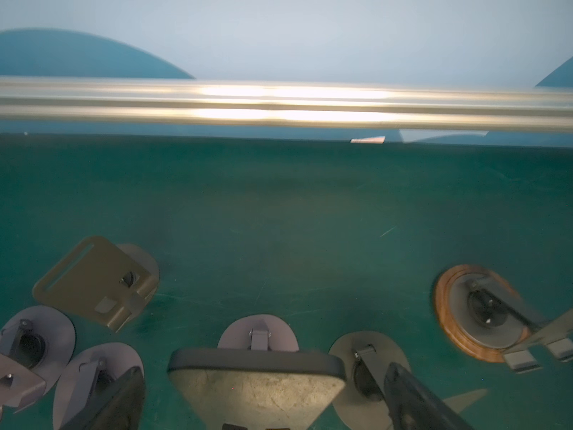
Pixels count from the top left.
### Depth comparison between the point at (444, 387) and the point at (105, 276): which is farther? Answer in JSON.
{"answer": "point at (444, 387)"}

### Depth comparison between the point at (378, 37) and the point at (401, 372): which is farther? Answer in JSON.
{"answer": "point at (378, 37)"}

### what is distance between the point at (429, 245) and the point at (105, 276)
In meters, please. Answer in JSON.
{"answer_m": 0.343}

